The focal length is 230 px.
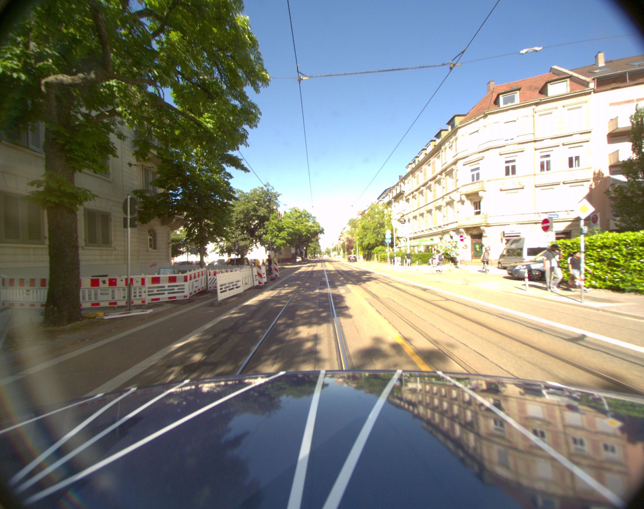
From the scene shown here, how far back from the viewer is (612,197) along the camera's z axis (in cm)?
1681

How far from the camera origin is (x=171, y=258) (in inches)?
671

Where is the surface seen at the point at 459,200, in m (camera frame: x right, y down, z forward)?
(15.42, -6.36, 25.59)

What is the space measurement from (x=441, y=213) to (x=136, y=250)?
105 ft

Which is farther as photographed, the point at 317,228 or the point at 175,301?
the point at 317,228

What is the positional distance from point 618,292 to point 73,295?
15644mm

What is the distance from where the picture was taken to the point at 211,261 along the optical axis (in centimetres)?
5763

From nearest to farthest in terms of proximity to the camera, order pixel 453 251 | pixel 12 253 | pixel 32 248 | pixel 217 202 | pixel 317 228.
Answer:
pixel 12 253
pixel 32 248
pixel 217 202
pixel 453 251
pixel 317 228

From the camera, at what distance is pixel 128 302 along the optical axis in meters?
6.77

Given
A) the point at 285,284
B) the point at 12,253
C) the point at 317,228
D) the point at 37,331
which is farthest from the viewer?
the point at 317,228

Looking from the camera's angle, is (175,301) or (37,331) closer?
(37,331)

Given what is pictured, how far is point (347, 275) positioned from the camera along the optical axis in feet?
63.0

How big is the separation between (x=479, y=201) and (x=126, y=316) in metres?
29.8

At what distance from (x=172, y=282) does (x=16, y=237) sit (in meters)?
5.07

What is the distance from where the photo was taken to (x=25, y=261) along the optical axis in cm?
776

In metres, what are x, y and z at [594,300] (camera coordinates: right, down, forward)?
(8.89, 1.43, 7.42)

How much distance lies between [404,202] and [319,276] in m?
31.7

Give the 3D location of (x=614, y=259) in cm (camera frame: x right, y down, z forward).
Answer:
(967, 9, 752)

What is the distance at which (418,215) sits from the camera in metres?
37.0

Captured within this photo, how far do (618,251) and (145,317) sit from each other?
1520 centimetres

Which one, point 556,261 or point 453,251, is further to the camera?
point 453,251

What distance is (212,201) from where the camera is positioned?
1203 cm

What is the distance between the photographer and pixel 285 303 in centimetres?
828
